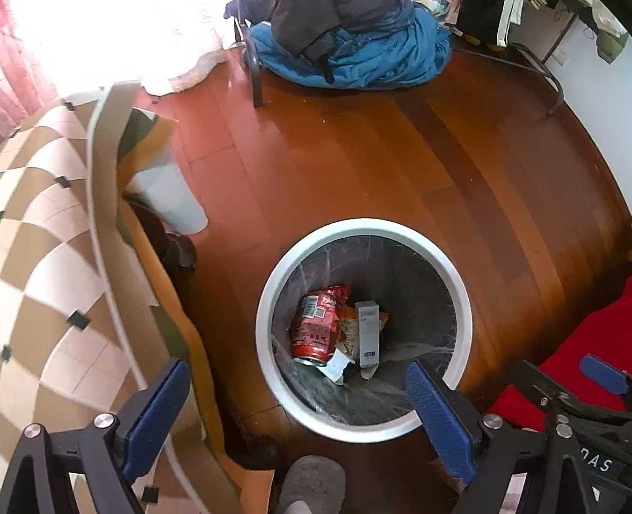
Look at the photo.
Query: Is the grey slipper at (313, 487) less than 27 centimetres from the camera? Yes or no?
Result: No.
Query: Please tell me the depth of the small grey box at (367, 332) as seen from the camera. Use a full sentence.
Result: The distance from the camera to the small grey box at (367, 332) is 46.3 centimetres.
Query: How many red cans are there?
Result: There is one red can.
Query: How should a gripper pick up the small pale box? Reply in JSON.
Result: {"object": "small pale box", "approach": "from above", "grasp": "pinch opposite sides", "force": "gentle", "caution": "avoid snagging the plastic liner"}
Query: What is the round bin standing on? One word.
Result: Floor
